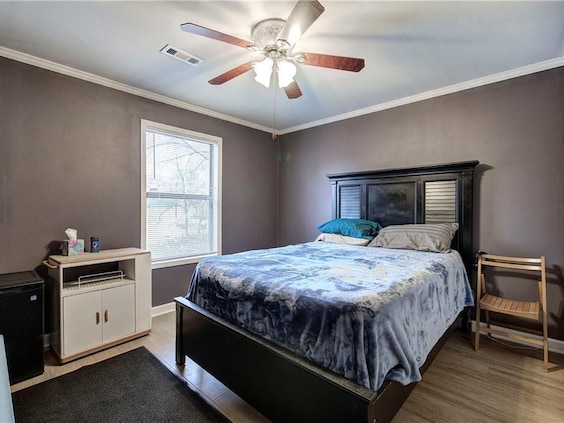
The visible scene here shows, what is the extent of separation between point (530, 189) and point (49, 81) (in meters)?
4.57

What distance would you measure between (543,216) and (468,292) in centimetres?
97

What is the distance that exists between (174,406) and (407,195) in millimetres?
2970

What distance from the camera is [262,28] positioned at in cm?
202

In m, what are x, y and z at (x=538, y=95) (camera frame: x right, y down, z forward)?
(2.37, -1.07, 2.58)

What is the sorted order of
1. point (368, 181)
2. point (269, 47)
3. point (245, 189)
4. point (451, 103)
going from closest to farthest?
1. point (269, 47)
2. point (451, 103)
3. point (368, 181)
4. point (245, 189)

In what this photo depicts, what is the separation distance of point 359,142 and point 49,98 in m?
3.41

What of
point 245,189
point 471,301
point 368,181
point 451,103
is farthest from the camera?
point 245,189

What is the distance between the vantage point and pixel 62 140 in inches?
109

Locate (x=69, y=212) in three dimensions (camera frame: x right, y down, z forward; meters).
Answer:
(-2.04, 0.01, 2.79)

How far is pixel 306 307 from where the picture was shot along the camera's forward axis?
4.86 feet

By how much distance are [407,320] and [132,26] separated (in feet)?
8.81

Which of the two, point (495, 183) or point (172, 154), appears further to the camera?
point (172, 154)

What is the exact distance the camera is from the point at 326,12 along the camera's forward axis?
6.25 feet

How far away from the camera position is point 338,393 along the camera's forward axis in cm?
128

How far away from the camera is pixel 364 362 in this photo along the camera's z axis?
1.26m

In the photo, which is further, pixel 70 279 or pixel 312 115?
pixel 312 115

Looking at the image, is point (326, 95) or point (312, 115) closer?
point (326, 95)

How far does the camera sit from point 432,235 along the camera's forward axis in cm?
279

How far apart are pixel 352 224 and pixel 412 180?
85 cm

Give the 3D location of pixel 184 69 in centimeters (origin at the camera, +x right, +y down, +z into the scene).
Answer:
(-94, -137, 277)

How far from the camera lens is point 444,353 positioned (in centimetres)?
251

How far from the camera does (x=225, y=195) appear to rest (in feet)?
13.5
